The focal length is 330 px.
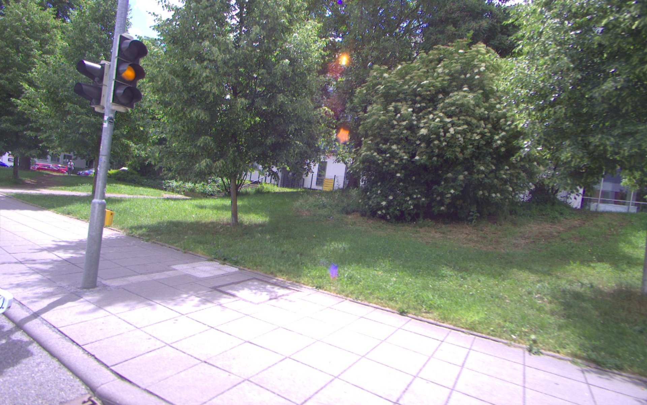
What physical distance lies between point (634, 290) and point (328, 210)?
32.3ft

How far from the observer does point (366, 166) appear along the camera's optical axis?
39.2 ft

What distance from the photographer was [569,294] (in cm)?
554

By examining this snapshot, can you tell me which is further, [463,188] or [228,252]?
[463,188]

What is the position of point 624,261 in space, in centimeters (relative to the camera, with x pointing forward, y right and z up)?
(797, 718, -115)

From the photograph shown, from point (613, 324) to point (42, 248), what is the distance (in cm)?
906

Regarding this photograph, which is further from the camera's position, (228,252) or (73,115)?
(73,115)

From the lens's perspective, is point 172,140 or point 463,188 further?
point 463,188

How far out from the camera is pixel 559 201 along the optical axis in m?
14.6

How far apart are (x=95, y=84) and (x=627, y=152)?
22.4 ft

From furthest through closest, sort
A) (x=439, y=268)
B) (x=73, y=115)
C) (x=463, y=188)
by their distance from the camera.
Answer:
(x=73, y=115)
(x=463, y=188)
(x=439, y=268)

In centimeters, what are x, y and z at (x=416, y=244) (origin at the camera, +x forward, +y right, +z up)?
(871, 240, -83)

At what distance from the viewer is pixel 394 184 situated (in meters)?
11.3

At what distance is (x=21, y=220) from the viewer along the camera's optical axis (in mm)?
8472

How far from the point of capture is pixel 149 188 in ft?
94.7

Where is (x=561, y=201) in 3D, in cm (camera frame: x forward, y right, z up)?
(1389, 991, 41)

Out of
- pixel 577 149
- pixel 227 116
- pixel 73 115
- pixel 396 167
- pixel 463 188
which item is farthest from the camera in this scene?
pixel 73 115

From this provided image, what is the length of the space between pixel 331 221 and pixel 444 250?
4.61 meters

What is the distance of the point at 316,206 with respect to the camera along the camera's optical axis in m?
14.8

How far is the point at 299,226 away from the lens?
10.4 m

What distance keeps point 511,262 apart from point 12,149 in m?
24.4

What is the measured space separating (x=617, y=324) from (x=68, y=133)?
18.9 metres

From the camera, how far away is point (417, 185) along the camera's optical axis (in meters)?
11.8
